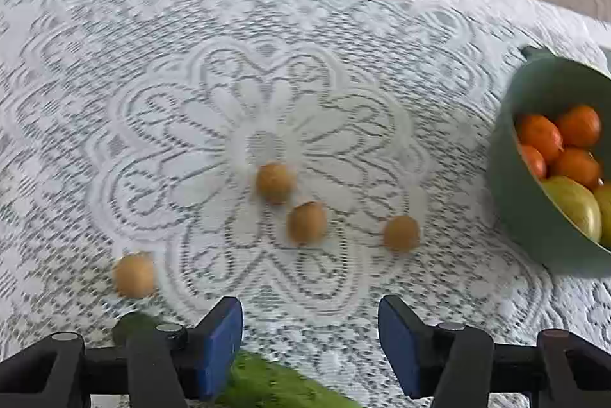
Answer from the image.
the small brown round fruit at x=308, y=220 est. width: 2.6 cm
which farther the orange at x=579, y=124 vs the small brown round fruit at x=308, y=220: the orange
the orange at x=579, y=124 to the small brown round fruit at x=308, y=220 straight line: 25.6 cm
